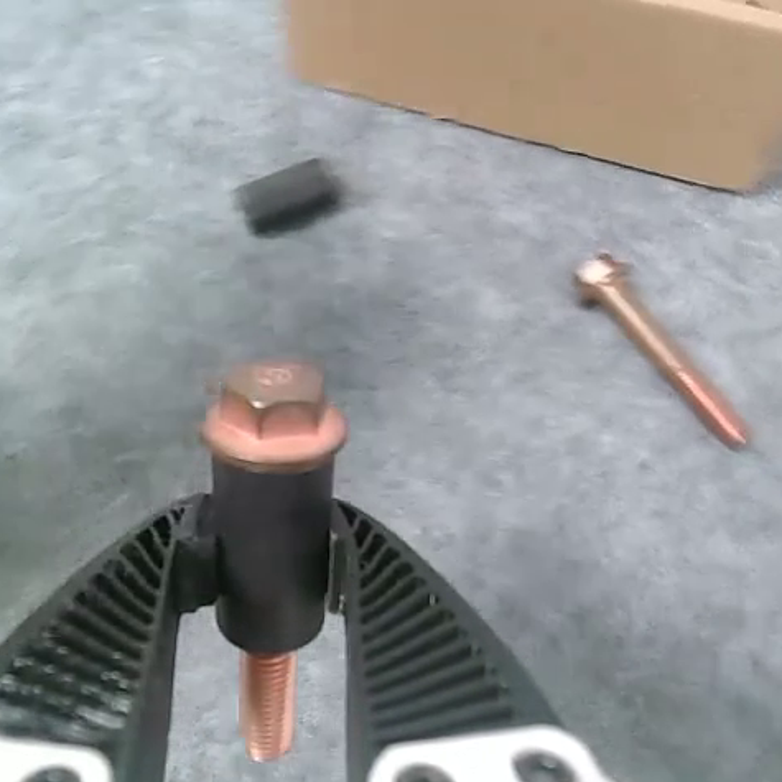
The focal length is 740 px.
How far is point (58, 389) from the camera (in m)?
0.251
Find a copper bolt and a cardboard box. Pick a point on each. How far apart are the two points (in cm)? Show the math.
Copper bolt: at (603, 283), depth ≈ 24.6 cm
Cardboard box: at (702, 91), depth ≈ 24.4 cm
Gap in the image plane ≈ 7.0 cm
Depth gap = 24.6 - 24.4 = 0.2 cm
Straight-line distance = sqrt(gap in the image plane^2 + depth gap^2) = sqrt(7.0^2 + 0.2^2) = 7.0 cm
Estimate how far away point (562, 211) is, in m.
0.277
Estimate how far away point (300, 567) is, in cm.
11.3
